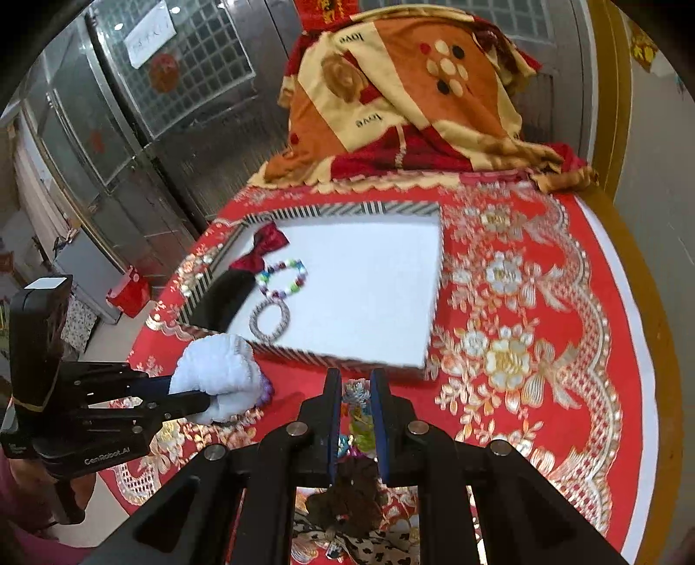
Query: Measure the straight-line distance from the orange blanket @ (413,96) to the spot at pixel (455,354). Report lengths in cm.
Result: 50.1
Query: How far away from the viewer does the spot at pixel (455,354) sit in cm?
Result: 23.8
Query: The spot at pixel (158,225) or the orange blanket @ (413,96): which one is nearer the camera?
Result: orange blanket @ (413,96)
